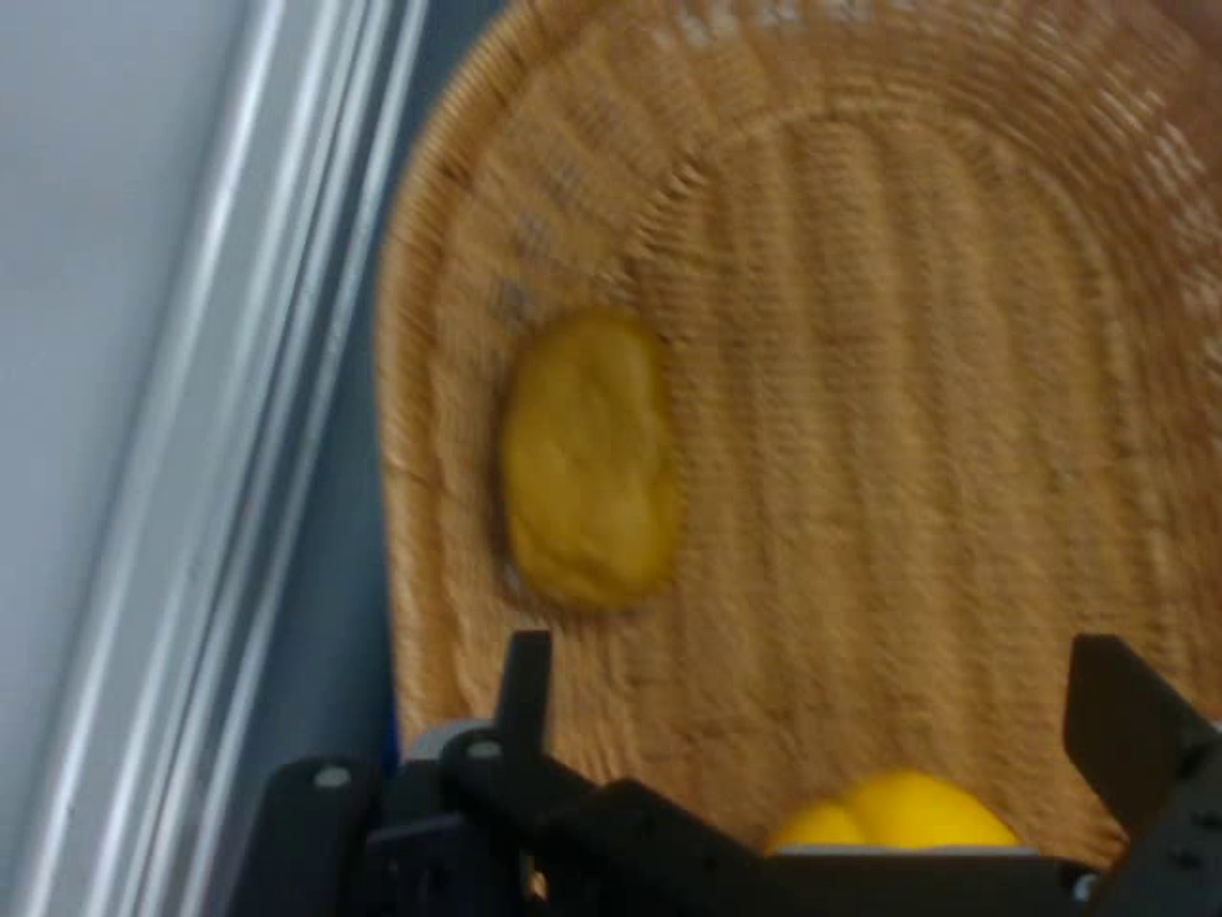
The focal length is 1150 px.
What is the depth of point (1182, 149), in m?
0.338
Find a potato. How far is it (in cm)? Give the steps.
Location: (587, 440)
Opposite edges: (570, 315), (603, 605)
Size in pixels = sqrt((603 - 570)**2 + (605 - 315)**2) = 292 px
Physical size ~ 9.0 cm
Depth = focal length * physical size / size in pixels = 1150 * 9.0 / 292 = 35.4 cm
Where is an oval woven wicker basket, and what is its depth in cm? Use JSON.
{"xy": [909, 230], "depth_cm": 37.9}
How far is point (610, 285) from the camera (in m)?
0.398
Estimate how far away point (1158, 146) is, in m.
0.344
